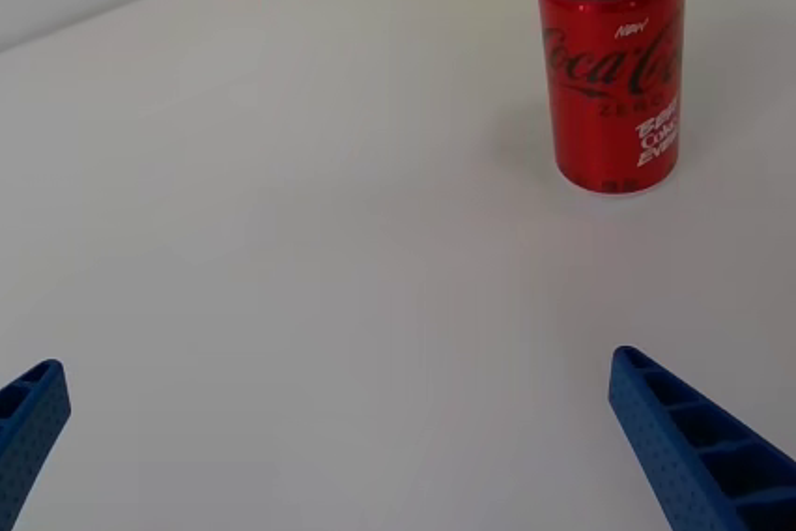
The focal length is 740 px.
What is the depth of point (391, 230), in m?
0.333
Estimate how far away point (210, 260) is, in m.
0.353
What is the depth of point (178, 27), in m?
0.553
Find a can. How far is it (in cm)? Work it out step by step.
Position in the image: (613, 60)
Edge pixels: (546, 57), (681, 57)
Size in the image = 681 - 546 = 135 px
True size ≈ 4.9 cm
Distance = focal length × true size / size in the image = 740 × 4.9 / 135 = 26.9 cm
